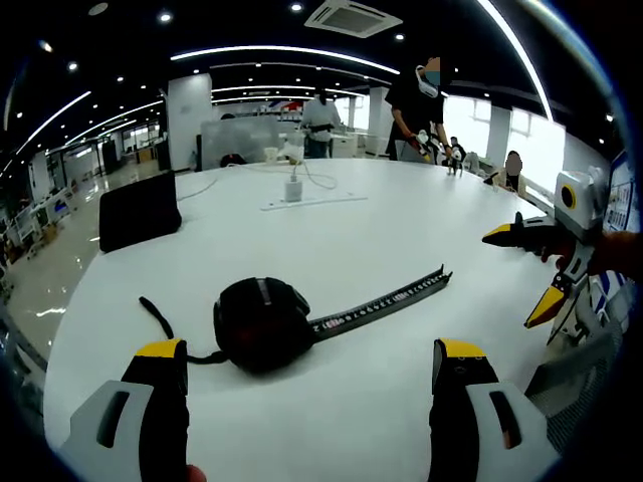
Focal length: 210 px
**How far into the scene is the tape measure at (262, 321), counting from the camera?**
Its depth is about 15.3 cm.

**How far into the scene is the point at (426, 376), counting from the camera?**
Its depth is about 17.5 cm.

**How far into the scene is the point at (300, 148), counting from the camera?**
Its depth is about 92.1 cm.

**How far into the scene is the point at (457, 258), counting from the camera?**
Its depth is about 36.2 cm.

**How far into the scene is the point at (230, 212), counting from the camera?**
Its depth is about 49.9 cm.

